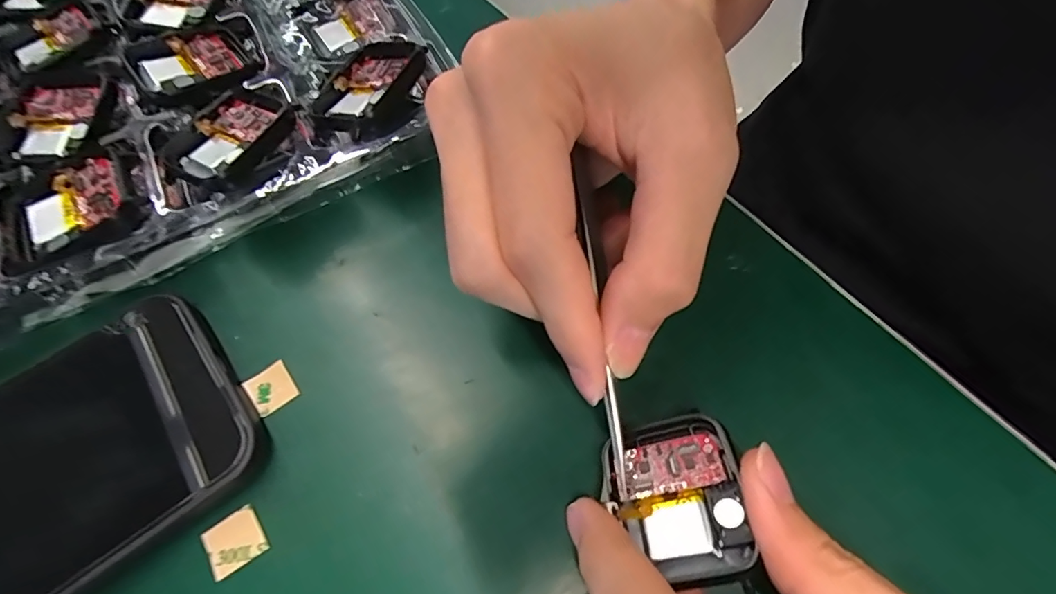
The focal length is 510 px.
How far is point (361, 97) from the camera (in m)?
0.186
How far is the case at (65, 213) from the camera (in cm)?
17.9
